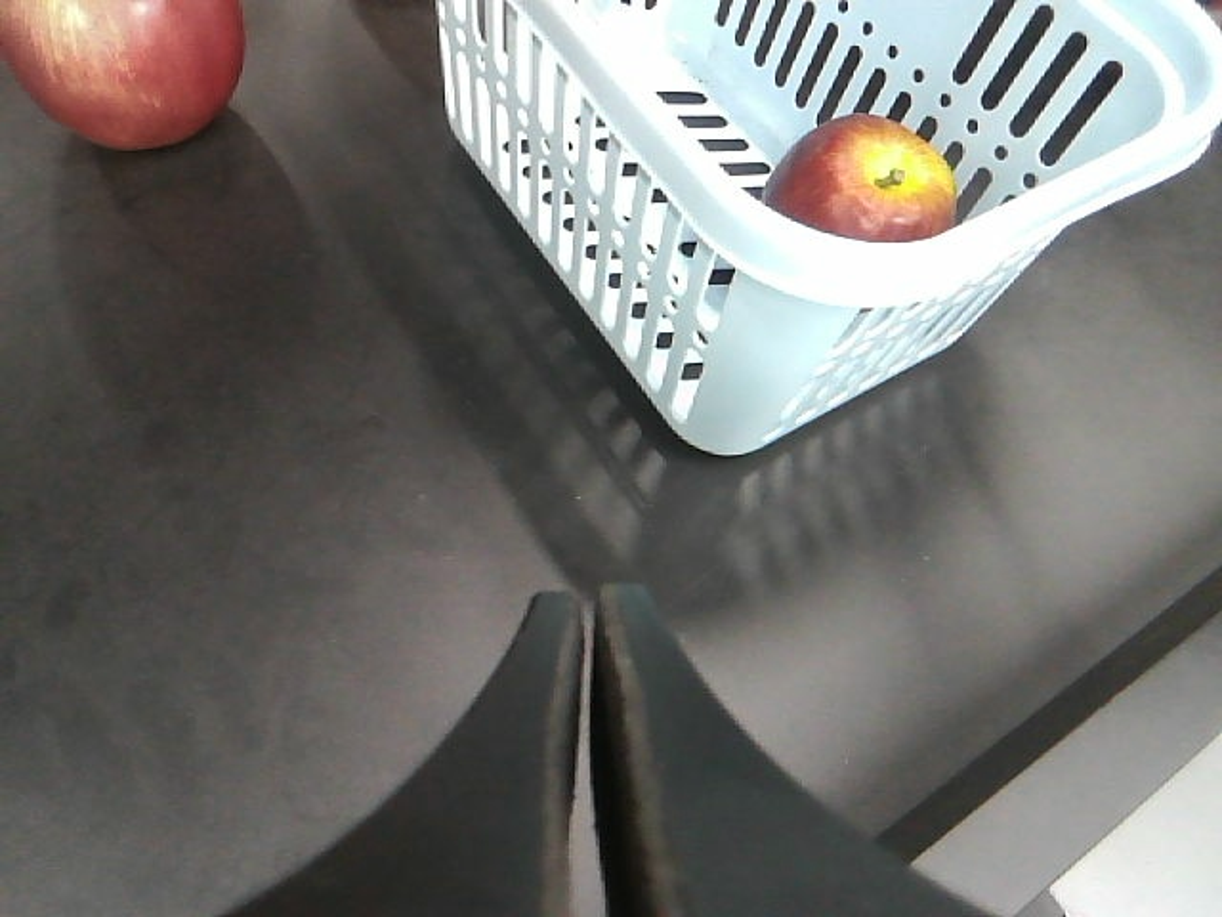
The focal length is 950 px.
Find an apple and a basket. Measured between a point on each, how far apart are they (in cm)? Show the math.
Apple: at (863, 176), depth ≈ 35.4 cm
Basket: at (631, 125), depth ≈ 26.1 cm
Offset across the image ≈ 9.1 cm
Depth offset = 35.4 - 26.1 = 9.3 cm
Total distance = sqrt(offset across the image^2 + depth offset^2) = sqrt(9.1^2 + 9.3^2) = 13.0 cm
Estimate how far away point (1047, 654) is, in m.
0.342
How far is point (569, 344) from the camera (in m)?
0.391
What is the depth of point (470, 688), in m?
0.309
